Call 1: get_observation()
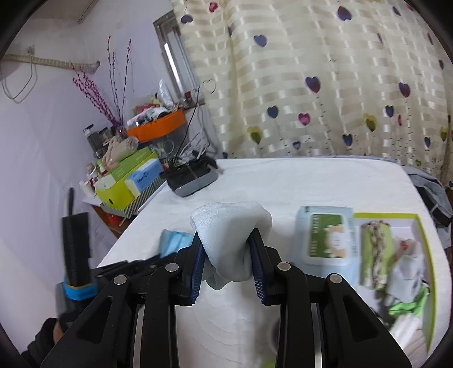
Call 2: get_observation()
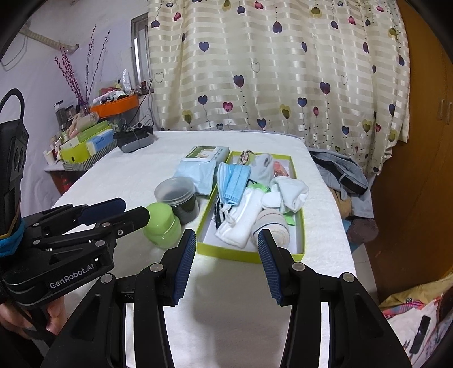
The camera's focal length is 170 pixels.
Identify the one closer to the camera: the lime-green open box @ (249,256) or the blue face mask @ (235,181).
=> the lime-green open box
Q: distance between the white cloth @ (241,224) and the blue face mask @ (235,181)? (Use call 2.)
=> about 0.067 meters
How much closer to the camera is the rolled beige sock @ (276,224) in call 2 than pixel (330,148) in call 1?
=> 0.407 meters
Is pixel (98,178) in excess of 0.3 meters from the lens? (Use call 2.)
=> yes
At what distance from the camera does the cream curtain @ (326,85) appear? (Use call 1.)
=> about 0.436 meters
